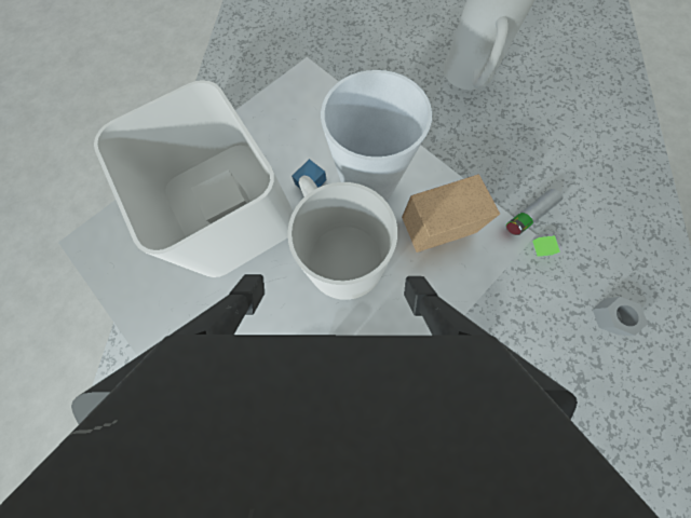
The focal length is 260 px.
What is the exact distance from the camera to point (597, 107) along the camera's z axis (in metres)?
0.34

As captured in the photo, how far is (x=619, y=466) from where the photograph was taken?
23.2cm

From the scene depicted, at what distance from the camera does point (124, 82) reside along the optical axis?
4.204ft

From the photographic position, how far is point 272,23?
0.40 m

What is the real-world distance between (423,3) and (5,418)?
65.51 inches

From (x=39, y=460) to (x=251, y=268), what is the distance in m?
1.25

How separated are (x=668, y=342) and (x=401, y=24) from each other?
1.675ft

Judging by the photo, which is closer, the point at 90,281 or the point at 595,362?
the point at 595,362

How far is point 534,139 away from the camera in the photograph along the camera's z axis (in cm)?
32.6

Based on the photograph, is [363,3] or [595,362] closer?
[595,362]

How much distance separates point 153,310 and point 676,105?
2.02 metres

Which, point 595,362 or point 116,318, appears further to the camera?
point 116,318

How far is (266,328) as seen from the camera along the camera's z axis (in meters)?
0.27

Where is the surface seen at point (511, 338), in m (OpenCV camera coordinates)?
(0.169, 0.081, 0.264)

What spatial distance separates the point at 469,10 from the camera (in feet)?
0.93

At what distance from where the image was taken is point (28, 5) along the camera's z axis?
145.5cm

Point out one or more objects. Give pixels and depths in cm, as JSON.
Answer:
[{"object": "bin", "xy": [180, 159], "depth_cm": 30.6}, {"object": "mug", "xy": [342, 236], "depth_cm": 29.3}, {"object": "battery", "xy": [533, 212], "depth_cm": 27.9}, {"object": "cup", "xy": [375, 127], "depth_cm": 27.7}, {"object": "block", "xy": [310, 172], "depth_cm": 29.9}, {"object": "nut", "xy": [626, 313], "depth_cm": 26.0}]

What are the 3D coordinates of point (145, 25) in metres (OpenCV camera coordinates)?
(-1.069, -1.247, 1.385)
